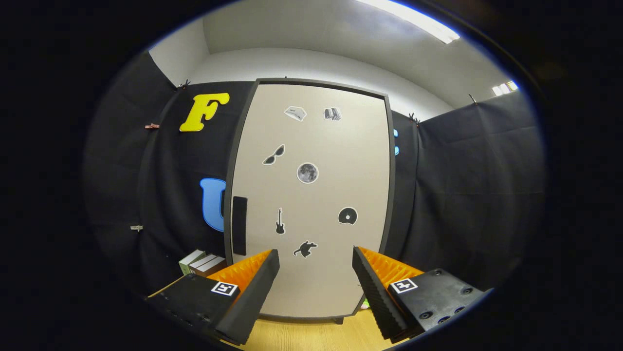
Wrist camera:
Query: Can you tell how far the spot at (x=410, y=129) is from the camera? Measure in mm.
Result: 1059mm.
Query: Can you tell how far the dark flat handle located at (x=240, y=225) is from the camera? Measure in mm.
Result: 316mm.
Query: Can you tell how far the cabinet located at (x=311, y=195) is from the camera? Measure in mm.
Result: 334mm.
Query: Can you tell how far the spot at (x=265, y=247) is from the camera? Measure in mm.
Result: 317mm.
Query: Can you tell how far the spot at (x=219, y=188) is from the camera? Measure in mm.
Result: 752mm.
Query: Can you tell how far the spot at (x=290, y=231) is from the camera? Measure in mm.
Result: 325mm.
